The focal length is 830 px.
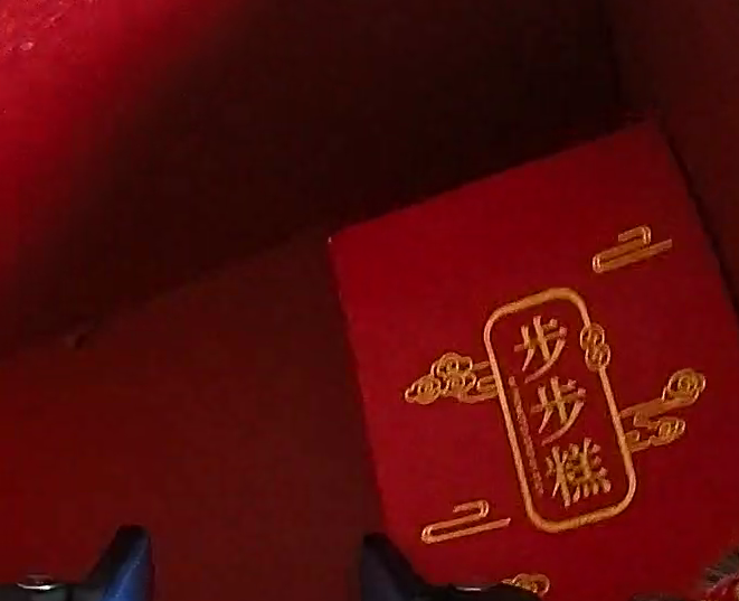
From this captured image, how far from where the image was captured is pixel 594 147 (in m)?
0.177

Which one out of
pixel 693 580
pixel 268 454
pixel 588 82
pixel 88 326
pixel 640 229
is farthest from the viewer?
pixel 88 326

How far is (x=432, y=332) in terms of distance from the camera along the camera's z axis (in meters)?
0.176

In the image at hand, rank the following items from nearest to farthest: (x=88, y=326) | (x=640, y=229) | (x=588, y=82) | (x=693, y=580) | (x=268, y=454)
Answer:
1. (x=693, y=580)
2. (x=640, y=229)
3. (x=588, y=82)
4. (x=268, y=454)
5. (x=88, y=326)

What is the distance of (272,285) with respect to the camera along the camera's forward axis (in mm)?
245

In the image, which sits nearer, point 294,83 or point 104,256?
point 294,83

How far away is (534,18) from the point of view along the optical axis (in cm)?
17.3

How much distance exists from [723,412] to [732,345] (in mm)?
13

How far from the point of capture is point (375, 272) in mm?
185

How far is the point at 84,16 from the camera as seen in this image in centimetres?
14.6

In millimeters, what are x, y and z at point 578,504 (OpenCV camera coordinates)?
(41, 39, 154)

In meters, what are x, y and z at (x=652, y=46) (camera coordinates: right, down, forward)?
(0.056, -0.049, 0.151)

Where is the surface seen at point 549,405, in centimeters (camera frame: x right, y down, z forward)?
(3.6, 2.1, 16.3)

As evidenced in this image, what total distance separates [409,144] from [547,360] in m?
0.072

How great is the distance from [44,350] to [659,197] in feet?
0.666

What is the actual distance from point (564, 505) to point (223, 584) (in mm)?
108

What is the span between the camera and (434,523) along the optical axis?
16.1 centimetres

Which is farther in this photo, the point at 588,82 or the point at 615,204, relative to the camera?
the point at 588,82

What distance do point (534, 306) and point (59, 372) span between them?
0.167m

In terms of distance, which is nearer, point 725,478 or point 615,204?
point 725,478

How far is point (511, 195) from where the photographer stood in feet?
0.592

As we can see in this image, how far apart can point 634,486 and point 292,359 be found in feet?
0.369

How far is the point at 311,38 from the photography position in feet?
0.547
